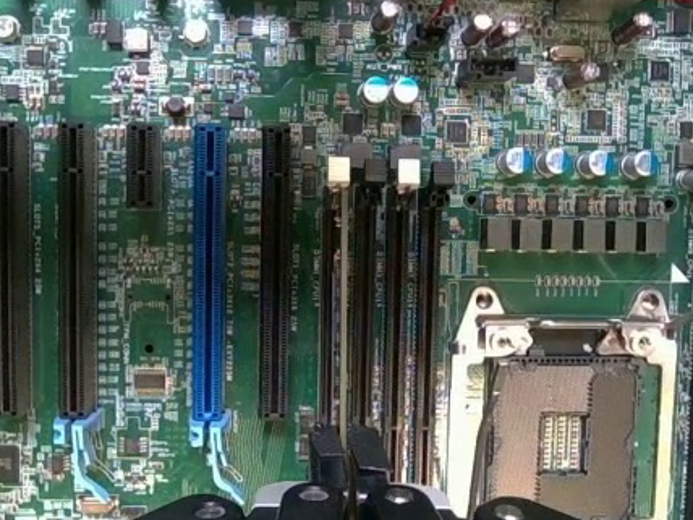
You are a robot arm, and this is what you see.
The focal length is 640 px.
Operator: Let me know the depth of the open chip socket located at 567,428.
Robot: The open chip socket located at 567,428 sits 8.5 inches from the camera.
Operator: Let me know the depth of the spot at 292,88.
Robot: The spot at 292,88 sits 7.9 inches from the camera.
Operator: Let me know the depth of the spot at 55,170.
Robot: The spot at 55,170 sits 7.6 inches from the camera.
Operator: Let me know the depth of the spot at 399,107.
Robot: The spot at 399,107 sits 8.1 inches from the camera.
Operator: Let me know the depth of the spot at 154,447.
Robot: The spot at 154,447 sits 7.9 inches from the camera.
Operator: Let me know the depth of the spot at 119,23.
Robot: The spot at 119,23 sits 7.6 inches from the camera.
